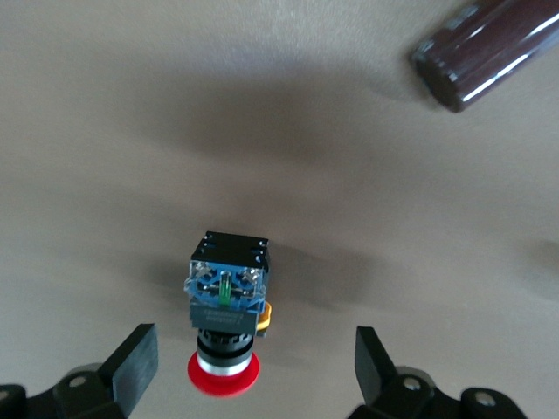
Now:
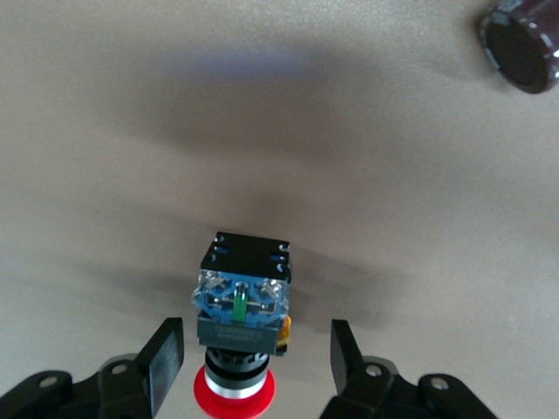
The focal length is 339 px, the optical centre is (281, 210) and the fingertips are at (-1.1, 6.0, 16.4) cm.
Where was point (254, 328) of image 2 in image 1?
[237, 312]
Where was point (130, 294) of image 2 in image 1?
[133, 278]
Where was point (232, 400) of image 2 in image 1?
[221, 377]
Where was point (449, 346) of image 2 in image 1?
[415, 331]
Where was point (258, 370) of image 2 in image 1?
[242, 350]
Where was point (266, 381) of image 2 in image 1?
[251, 360]
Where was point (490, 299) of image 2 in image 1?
[445, 287]
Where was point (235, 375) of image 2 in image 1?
[222, 354]
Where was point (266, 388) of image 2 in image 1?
[251, 367]
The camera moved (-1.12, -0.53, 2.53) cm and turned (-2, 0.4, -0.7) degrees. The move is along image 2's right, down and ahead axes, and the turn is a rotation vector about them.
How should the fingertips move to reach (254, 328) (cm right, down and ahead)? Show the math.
Match in image 1: (237, 312)
Lens distortion: small
With the camera's turn undone = (237, 312) rotated by (2, -0.4, 0.7) degrees = (234, 299)
Parallax in y = 299 - 328 = -29 px
Pixels from centre = 299 - 210 = 89 px
Depth = (focal length * move down - pixels from centre * move ahead) / parallax = (339 * (-0.53) - 89 * 2.53) / (-29) = (-179.67 - 225.17) / (-29) = -404.84 / (-29) = 14.0 cm
Right of the camera = (x - centre x) * depth / focal length = (254 - 281) * 14.0 / 339 = -1.1 cm
Down from the camera = (y - centre y) * depth / focal length = (328 - 210) * 14.0 / 339 = 4.9 cm
Offset = (right, down, depth) - fingertips = (-1.1, 4.9, 14.0) - (-1.1, 6.0, 16.4) = (0.0, -1.1, -2.4) cm
Between the fingers? maybe
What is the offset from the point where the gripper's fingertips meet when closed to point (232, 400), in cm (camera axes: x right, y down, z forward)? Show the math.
Match in image 1: (221, 377)
Lens distortion: small
With the camera's turn undone = (221, 377) rotated by (2, -0.4, 0.7) degrees = (218, 362)
Parallax in y = 362 - 400 = -38 px
Pixels from centre = 362 - 210 = 152 px
Depth = (focal length * move down - pixels from centre * move ahead) / parallax = (339 * (-0.53) - 152 * 2.53) / (-38) = (-179.67 - 384.56) / (-38) = -564.23 / (-38) = 14.8 cm
Right of the camera = (x - centre x) * depth / focal length = (232 - 281) * 14.8 / 339 = -2.1 cm
Down from the camera = (y - centre y) * depth / focal length = (400 - 210) * 14.8 / 339 = 8.3 cm
Offset = (right, down, depth) - fingertips = (-2.1, 8.3, 14.8) - (-1.1, 6.0, 16.4) = (-1.0, 2.3, -1.6) cm
Between the fingers? no
